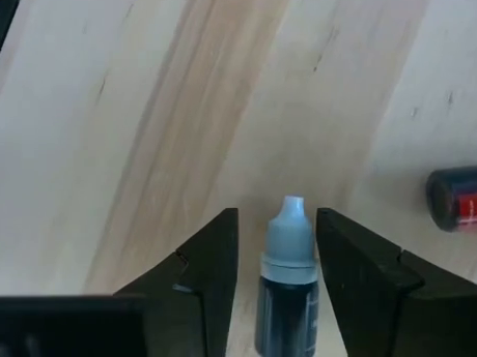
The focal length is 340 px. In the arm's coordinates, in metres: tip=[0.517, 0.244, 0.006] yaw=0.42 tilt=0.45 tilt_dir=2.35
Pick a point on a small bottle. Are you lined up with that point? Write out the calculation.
Small bottle: pixel (287, 311)
Spot straight below the gripper: (284, 227)
Offset right in the picture ≈ 0.002 m
Offset up in the picture ≈ -0.023 m
Picture right, in the arm's axes = (cos(yaw), sin(yaw)) = (cos(0.42), sin(0.42)) = (0.913, 0.408)
Picture up, in the arm's axes = (-sin(yaw), cos(yaw)) = (-0.408, 0.913)
Move = offset right * picture right + offset up * picture up = 0.002 * (0.913, 0.408) + (-0.023) * (-0.408, 0.913) = (0.011, -0.020) m
Target = tip + move = (0.517, 0.244) + (0.011, -0.020) = (0.528, 0.224) m
Distance to move = sqrt(0.011^2 + (-0.020)^2) = 0.023 m
Lined up (within 0.02 m)? 0.023 >= 0.02, so no
